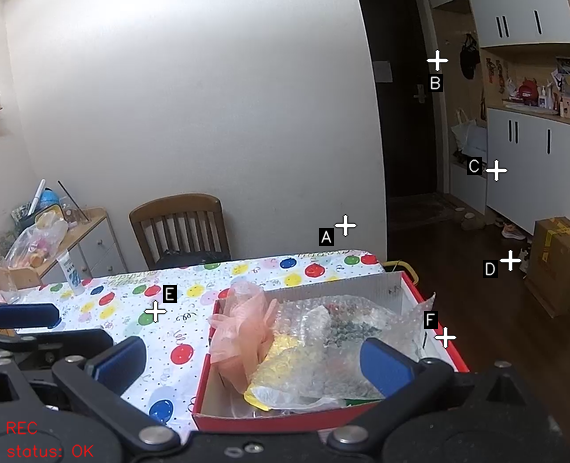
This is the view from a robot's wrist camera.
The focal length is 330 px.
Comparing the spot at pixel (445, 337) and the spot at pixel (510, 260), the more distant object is the spot at pixel (510, 260).
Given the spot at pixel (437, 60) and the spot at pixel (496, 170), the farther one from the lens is the spot at pixel (437, 60).
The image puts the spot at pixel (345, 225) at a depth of 1.50m.
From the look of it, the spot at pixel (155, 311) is 0.63m from the camera.
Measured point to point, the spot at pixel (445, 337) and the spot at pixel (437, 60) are 3.02m apart.
